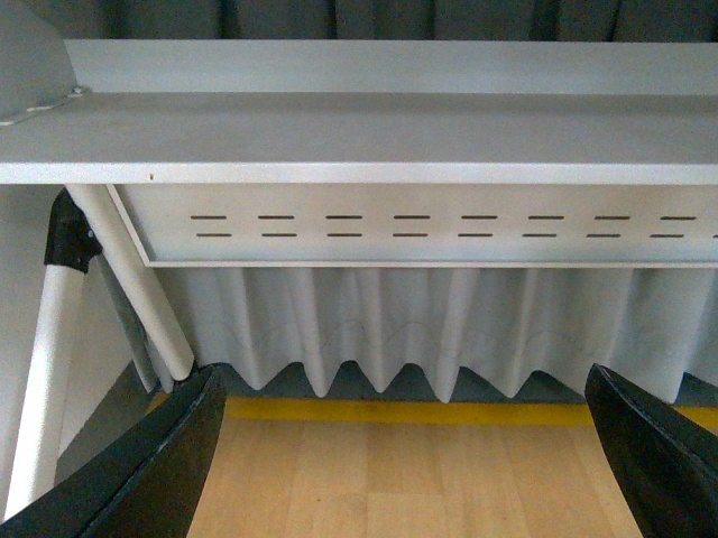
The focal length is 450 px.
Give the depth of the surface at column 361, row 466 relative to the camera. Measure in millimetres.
722 mm
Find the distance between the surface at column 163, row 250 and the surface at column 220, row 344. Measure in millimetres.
268 mm
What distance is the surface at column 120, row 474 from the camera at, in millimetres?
67 mm
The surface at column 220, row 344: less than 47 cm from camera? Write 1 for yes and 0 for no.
0
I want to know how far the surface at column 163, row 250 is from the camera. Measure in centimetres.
58.1 cm
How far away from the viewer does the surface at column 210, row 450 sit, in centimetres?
9.2 cm
